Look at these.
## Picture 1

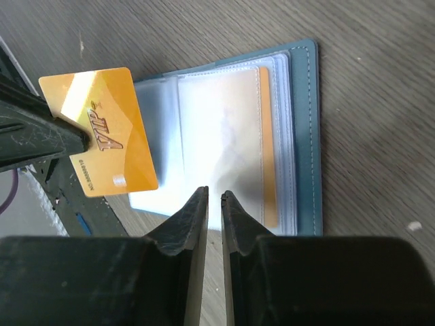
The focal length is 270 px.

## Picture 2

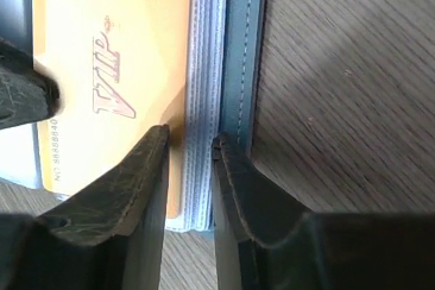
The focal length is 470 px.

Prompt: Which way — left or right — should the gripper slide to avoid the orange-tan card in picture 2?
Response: right

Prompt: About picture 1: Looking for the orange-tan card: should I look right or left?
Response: left

